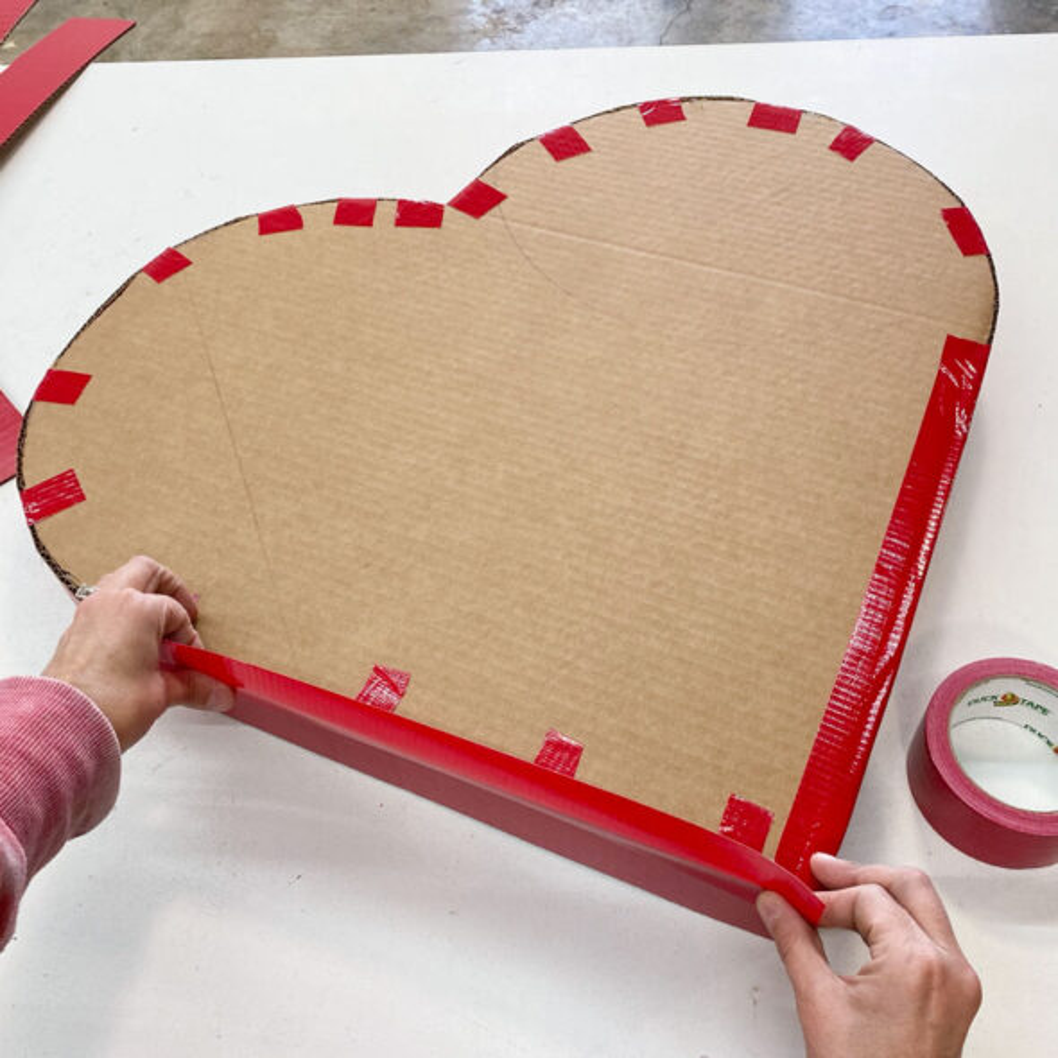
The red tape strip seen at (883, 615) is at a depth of 0.776 m.
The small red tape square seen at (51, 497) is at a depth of 0.834 m.
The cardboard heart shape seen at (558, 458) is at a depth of 0.838 m.
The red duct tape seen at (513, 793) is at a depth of 0.734 m.
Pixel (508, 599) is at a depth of 0.788 m.
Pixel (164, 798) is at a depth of 0.793 m.
